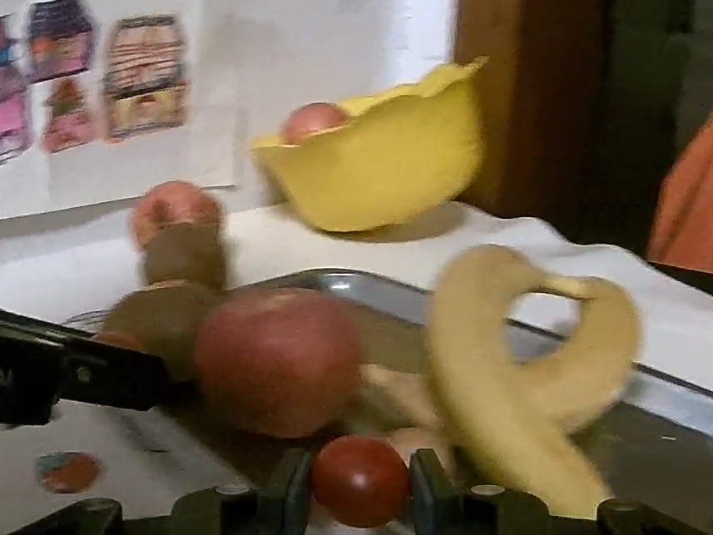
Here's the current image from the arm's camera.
For the brownish fruit at (276, 356), is its width over 6.3 in? Answer in JSON.
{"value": false}

What's the length of the vector from the yellow bowl at (405, 153) to the metal tray at (683, 449)? [inches] A rough figure will do. Answer in JSON.
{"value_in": 11}

Along the viewing direction, how far away is the metal tray? [inches] A rough figure will do. Answer in JSON.
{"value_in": 10}

